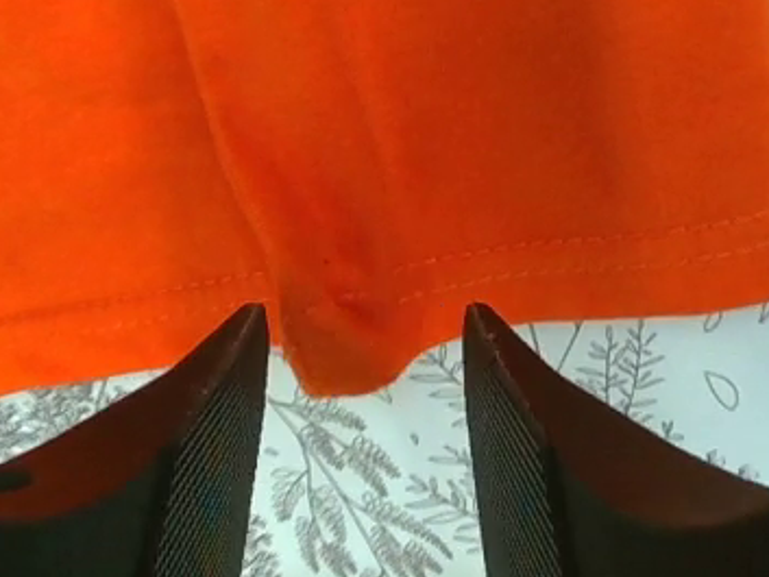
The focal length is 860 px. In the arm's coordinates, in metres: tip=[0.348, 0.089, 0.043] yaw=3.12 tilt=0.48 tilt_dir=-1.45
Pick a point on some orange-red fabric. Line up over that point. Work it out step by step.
Orange-red fabric: at (116, 11)
Spot straight below the gripper: (374, 258)
Error right in the picture ≈ -0.051 m
Error up in the picture ≈ 0.047 m
Picture right, in the arm's axes = (cos(yaw), sin(yaw)) = (cos(3.12), sin(3.12)) = (-1.000, 0.022)
Picture up, in the arm's axes = (-sin(yaw), cos(yaw)) = (-0.022, -1.000)
Move = error right * picture right + error up * picture up = -0.051 * (-1.000, 0.022) + 0.047 * (-0.022, -1.000) = (0.050, -0.048) m
Goal = tip + move = (0.348, 0.089) + (0.050, -0.048) = (0.398, 0.041) m
Distance to move = sqrt(0.050^2 + (-0.048)^2) = 0.069 m
Lined up to begin with (within 0.02 m)? 0.069 >= 0.02, so no
